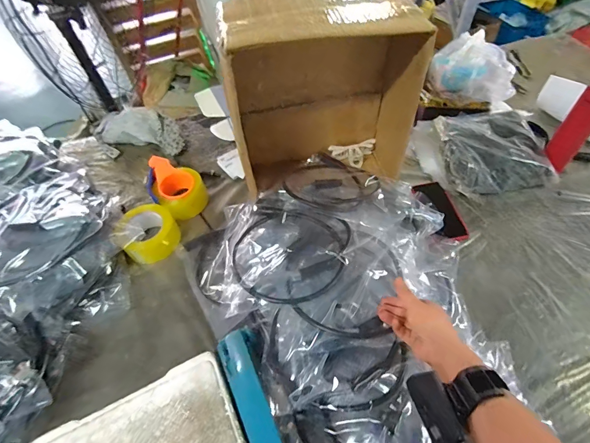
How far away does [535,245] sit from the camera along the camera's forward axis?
2.398 feet

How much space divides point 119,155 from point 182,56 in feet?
3.811

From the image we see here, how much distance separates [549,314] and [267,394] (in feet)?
1.833

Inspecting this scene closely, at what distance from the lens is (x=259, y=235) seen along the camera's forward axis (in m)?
0.653

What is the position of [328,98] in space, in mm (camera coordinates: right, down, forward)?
(79, -286, 786)

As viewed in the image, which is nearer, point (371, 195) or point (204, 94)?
point (371, 195)

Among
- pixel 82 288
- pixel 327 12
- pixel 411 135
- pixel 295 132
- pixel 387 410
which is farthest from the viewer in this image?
pixel 411 135

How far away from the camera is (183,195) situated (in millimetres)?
810

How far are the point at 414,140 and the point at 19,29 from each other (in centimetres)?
99.6

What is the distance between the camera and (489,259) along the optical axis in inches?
28.23

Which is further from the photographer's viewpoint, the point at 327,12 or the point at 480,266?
the point at 480,266

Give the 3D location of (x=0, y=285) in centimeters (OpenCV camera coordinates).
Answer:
(-51.6, 11.3, 63.3)

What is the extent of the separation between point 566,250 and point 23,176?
1.242m

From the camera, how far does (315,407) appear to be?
47.3 centimetres

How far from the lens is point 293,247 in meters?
0.615

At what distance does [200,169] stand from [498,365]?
81.9 centimetres

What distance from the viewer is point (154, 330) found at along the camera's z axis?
0.657 metres

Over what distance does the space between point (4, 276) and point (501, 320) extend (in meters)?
0.936

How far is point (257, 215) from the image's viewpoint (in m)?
0.722

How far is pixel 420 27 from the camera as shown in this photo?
0.514 meters

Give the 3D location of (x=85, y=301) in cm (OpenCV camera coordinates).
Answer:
(-41.6, 16.0, 70.9)

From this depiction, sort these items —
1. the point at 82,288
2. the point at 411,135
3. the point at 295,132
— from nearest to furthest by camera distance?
1. the point at 82,288
2. the point at 295,132
3. the point at 411,135

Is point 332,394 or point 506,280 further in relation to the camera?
point 506,280
